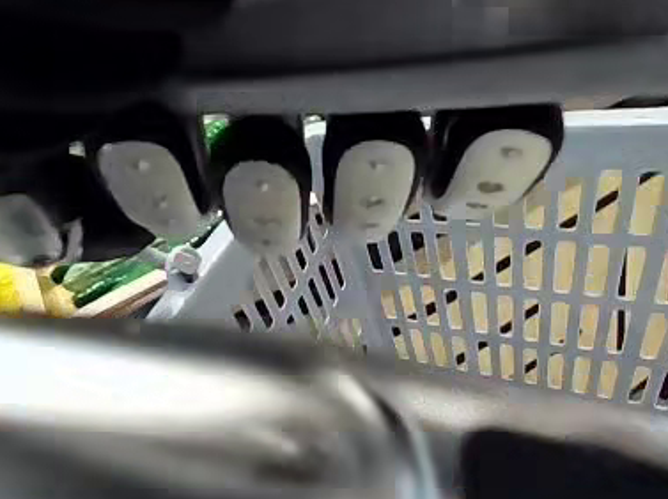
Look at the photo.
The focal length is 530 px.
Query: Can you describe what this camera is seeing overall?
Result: A row of dark, rounded pieces with pale, dotted pads hangs down across the upper part of the view. Behind them is a light grey basket with slotted sides, and some green and yellow things show at the left. A blurry, shiny surface fills the bottom of the photo.
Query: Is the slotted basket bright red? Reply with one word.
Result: No
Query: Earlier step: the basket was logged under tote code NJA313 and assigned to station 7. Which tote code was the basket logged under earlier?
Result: The basket was logged under tote code NJA313.
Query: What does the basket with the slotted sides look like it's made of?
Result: It looks like it's made of plastic.
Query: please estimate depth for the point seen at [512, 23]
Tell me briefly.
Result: It's 0.064 m away.
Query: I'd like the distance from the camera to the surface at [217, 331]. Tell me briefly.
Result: Close to 0.138 m.
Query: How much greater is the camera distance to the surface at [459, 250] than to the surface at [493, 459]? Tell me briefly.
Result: Around 0.195 m, I think.
